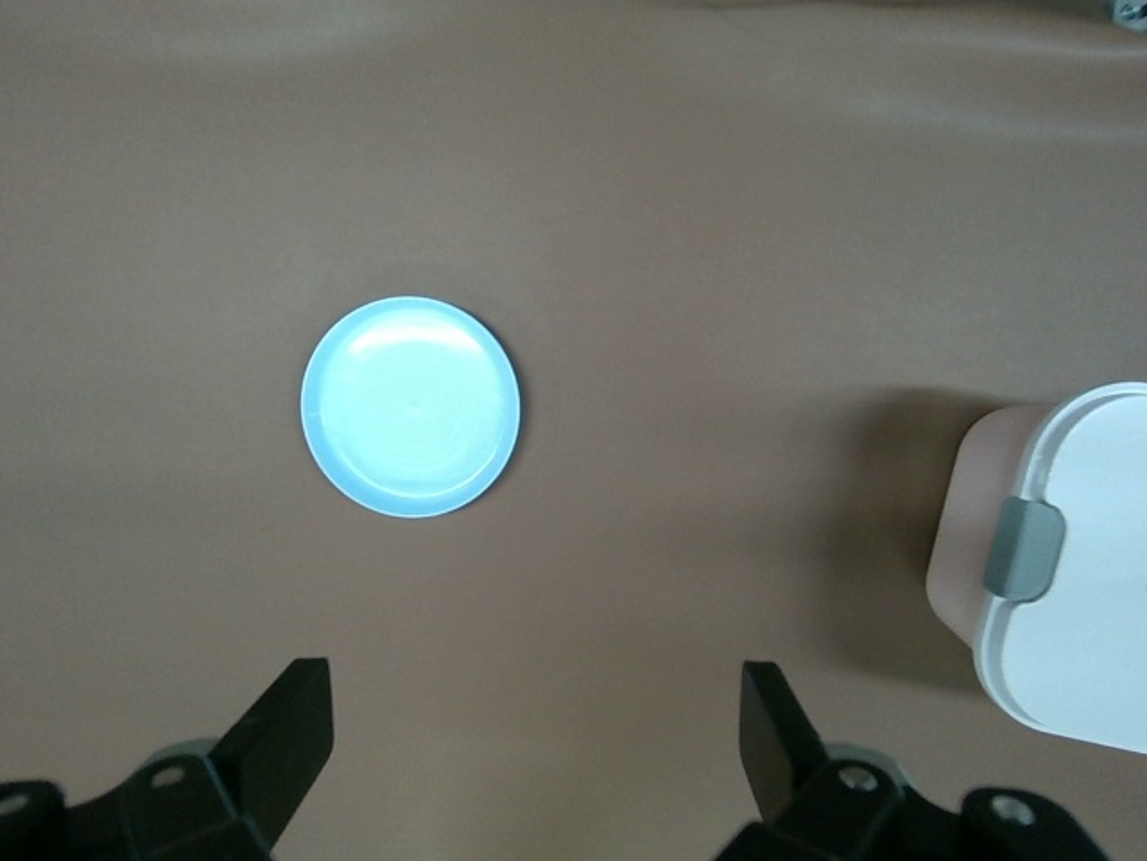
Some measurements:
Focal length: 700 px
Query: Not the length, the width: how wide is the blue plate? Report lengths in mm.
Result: 185 mm
